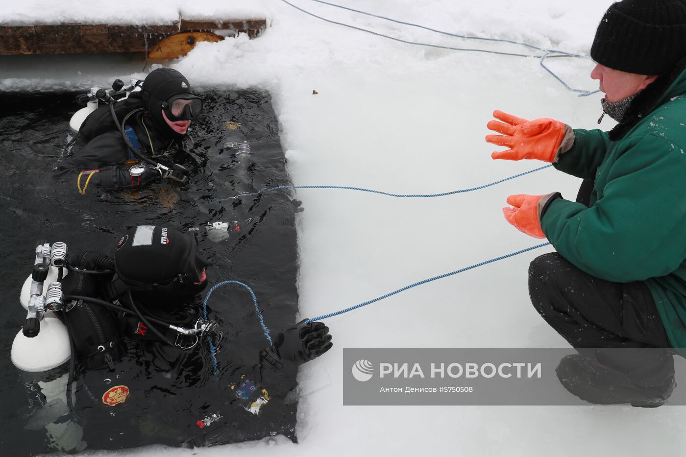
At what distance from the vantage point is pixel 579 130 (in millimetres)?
2596

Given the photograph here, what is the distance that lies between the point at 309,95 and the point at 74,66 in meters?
2.19

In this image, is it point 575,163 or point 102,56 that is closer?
point 575,163

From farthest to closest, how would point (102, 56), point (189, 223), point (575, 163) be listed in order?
point (102, 56) → point (189, 223) → point (575, 163)

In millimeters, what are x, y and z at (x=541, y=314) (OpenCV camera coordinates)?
(869, 376, 2254)

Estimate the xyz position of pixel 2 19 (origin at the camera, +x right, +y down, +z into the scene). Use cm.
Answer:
(-264, -162, 399)

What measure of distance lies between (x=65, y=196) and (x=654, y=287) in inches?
129

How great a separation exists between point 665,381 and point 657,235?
2.54ft

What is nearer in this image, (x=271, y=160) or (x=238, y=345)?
(x=238, y=345)

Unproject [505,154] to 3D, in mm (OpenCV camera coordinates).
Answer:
(823, -377, 2605)

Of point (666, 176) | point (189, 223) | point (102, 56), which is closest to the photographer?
point (666, 176)

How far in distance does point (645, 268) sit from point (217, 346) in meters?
1.89

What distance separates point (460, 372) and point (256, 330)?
3.41 ft

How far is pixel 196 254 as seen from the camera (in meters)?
2.43

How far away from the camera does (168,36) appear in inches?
177

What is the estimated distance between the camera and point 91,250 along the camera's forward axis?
9.70 feet

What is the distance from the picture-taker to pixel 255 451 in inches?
85.7

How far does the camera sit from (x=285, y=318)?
8.87 ft

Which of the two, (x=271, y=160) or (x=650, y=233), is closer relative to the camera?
(x=650, y=233)

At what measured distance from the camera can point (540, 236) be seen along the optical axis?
89.1 inches

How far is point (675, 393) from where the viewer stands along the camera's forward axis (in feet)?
7.78

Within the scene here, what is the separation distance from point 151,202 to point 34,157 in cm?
100

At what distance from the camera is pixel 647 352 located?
204 centimetres
